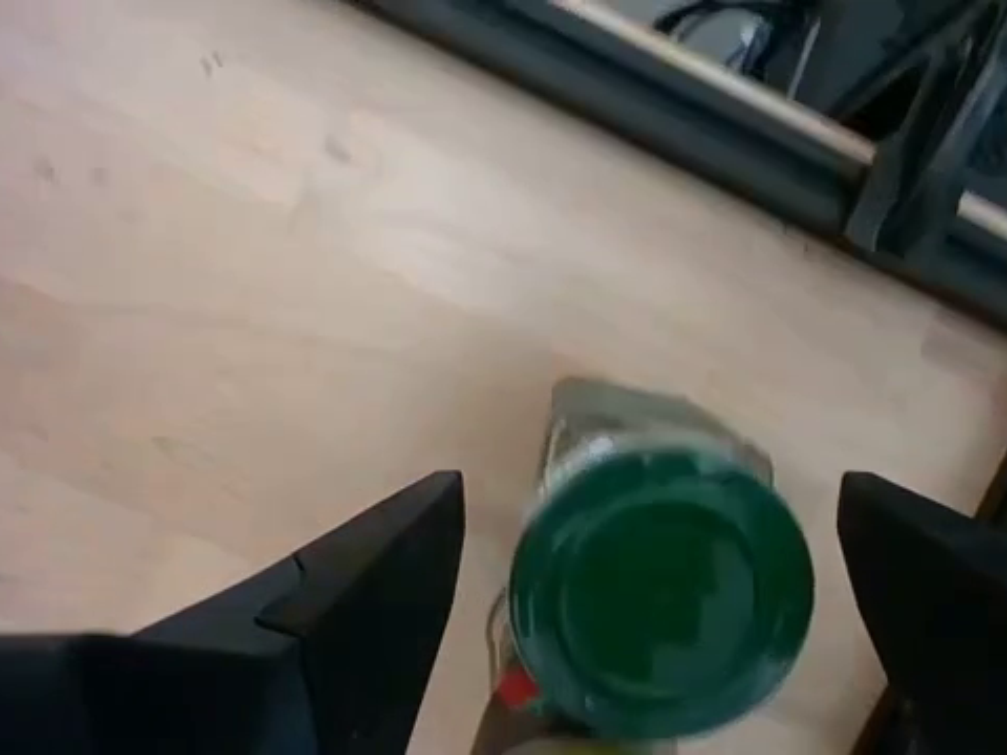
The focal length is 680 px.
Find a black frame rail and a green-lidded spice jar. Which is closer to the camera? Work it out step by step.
Black frame rail: at (796, 126), depth ≈ 18.2 cm
Green-lidded spice jar: at (661, 592), depth ≈ 9.9 cm
Compare the depths: 9.9 < 18.2
Closer to the camera: green-lidded spice jar
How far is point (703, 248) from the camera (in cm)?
19.9
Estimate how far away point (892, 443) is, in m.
0.206
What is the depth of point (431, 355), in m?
0.199
